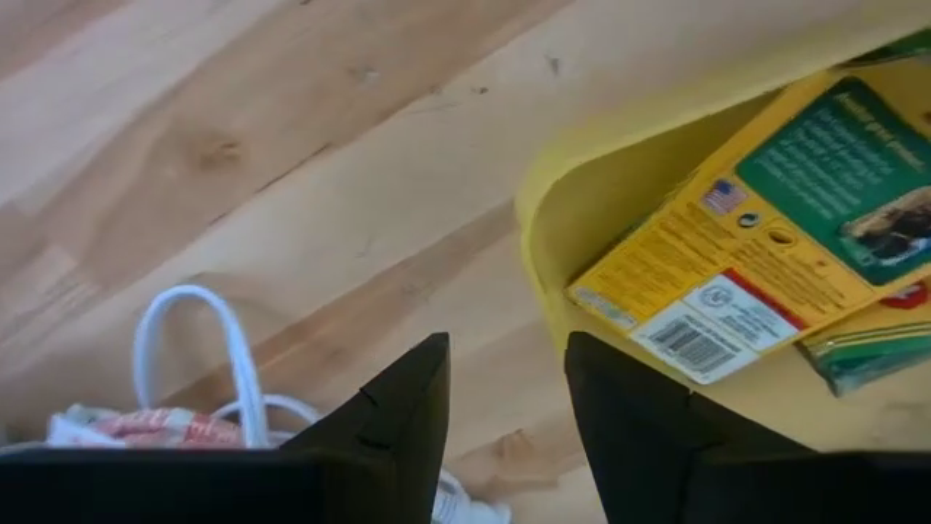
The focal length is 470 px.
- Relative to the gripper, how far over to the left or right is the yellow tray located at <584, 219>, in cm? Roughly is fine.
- Right by 3 centimetres.
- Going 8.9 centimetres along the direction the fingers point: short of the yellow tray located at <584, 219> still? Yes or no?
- No.
